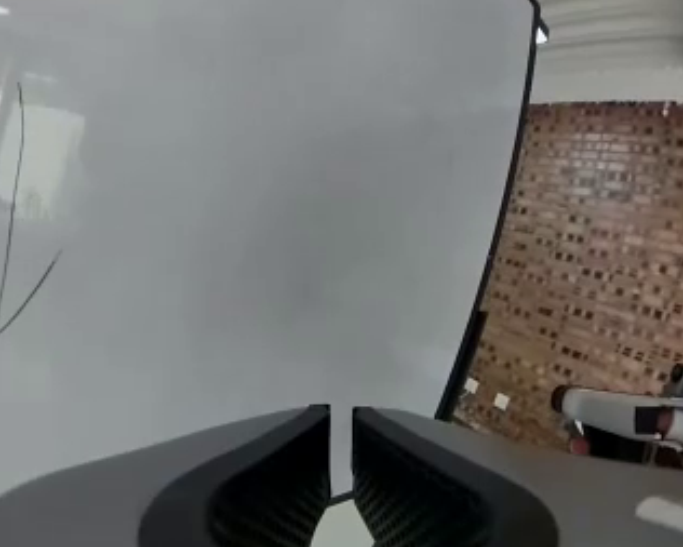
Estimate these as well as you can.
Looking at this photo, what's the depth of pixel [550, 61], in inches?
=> 74.4in
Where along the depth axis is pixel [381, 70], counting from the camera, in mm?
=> 292mm
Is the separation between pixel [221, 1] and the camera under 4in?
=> no
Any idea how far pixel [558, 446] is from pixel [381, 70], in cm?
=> 221.9cm
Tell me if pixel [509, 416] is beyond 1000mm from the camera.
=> yes
